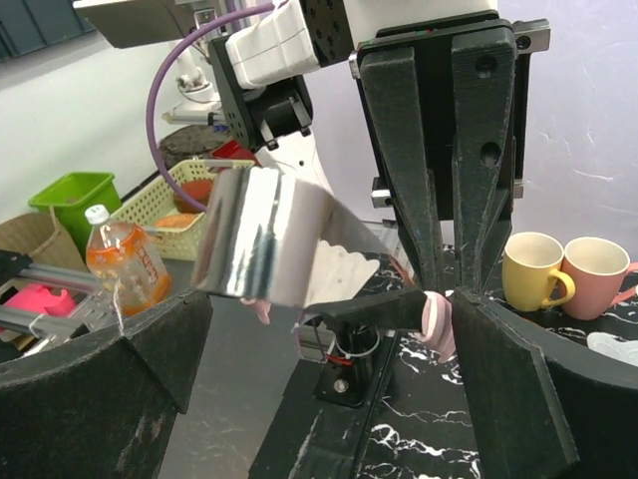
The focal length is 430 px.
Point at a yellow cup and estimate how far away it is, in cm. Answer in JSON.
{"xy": [533, 256], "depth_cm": 64.3}
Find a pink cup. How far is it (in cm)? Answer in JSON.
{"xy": [597, 264], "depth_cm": 61.5}
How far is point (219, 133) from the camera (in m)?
1.564
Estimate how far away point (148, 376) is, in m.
0.103
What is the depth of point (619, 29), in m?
0.553
